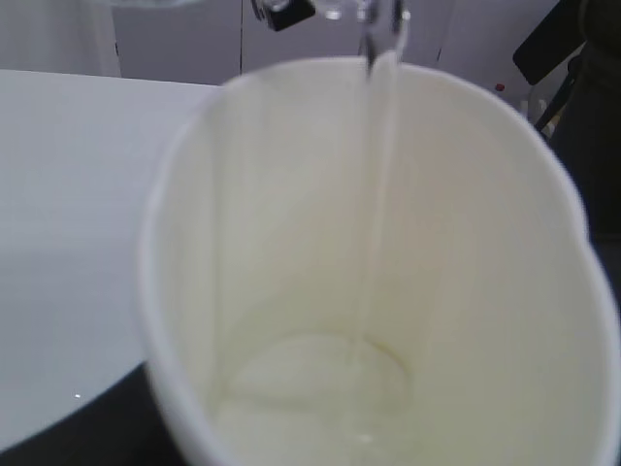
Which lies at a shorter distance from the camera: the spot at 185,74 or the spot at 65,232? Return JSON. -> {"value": "spot at 65,232"}
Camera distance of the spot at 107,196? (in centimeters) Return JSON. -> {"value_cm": 32}
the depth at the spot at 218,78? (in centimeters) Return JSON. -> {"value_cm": 160}
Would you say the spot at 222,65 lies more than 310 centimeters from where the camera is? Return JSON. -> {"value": false}
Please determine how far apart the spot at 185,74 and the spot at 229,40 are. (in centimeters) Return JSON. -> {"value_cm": 19}
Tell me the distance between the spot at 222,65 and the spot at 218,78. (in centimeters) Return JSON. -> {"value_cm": 5}
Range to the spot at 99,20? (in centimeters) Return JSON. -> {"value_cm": 140}
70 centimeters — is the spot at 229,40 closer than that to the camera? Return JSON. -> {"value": false}
